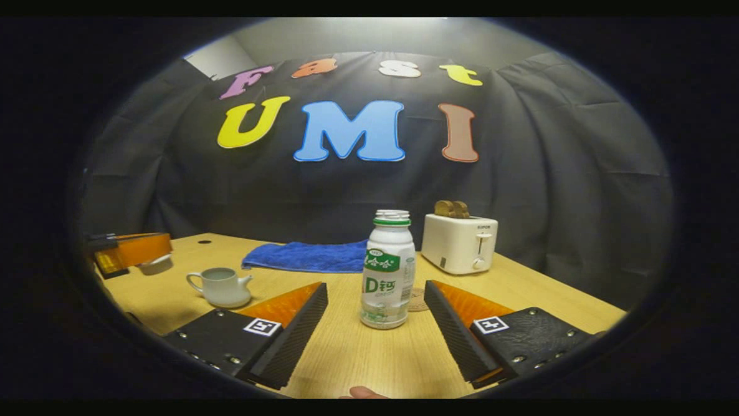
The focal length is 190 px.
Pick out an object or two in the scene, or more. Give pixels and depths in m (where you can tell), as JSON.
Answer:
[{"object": "white bottle", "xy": [387, 271], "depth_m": 0.194}, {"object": "white teapot", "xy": [222, 286], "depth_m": 0.178}, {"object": "folded blue cloth", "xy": [303, 257], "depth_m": 0.435}, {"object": "white lid", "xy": [152, 264]}, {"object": "round coaster", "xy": [417, 299], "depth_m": 0.286}, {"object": "white toaster", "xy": [460, 242], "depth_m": 0.396}]

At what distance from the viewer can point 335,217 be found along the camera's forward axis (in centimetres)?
61.8

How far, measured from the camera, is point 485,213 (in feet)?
2.027

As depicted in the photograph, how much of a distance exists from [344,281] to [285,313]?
295 millimetres

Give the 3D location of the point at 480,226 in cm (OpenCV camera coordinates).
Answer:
(26.6, 4.4, 38.8)

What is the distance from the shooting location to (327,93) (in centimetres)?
57.9

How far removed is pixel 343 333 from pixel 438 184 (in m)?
0.575

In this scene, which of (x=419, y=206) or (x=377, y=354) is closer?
(x=377, y=354)

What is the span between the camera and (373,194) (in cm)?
61.3

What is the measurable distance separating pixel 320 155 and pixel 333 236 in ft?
1.021

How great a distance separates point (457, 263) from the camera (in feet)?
1.297

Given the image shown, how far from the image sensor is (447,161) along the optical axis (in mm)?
607

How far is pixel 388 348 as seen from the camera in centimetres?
16.3

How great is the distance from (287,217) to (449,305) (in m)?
0.627

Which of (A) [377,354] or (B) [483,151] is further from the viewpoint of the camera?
(B) [483,151]

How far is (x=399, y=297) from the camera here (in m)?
0.198

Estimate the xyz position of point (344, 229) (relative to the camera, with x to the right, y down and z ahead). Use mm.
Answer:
(-81, 79, 620)

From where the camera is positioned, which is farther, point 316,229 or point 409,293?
point 316,229
